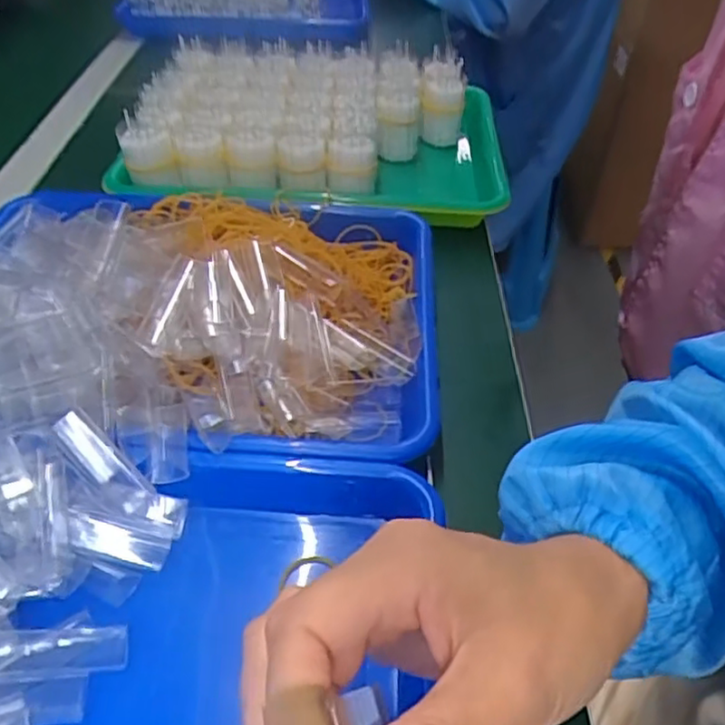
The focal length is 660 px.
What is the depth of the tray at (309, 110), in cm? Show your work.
Edge pixels: (117, 125), (504, 167)
Real span ≈ 36.2 cm
Span in the image = √((504 − 117)² + (167 − 125)²) = 389 px
Distance from the camera = focal length × real span / span in the image = 660 × 36.2 / 389 = 61.4 cm
